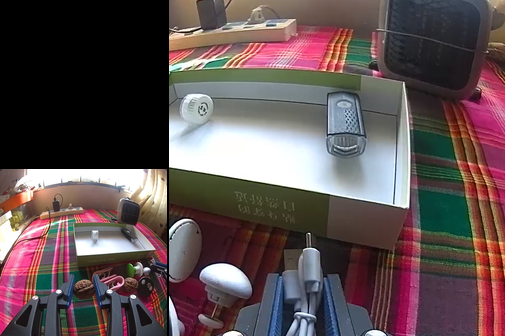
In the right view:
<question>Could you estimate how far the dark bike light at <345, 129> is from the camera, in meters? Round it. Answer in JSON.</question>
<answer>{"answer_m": 0.19}</answer>
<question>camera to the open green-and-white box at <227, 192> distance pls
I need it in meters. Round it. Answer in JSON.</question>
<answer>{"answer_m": 0.15}</answer>
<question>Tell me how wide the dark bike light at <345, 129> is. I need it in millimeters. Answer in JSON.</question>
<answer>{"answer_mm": 26}</answer>
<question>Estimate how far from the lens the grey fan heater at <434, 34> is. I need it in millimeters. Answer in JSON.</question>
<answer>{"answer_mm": 219}</answer>
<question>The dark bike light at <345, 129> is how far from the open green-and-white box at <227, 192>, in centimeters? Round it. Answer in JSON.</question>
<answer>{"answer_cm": 9}</answer>
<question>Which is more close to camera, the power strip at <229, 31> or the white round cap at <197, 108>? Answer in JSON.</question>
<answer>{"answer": "white round cap"}</answer>
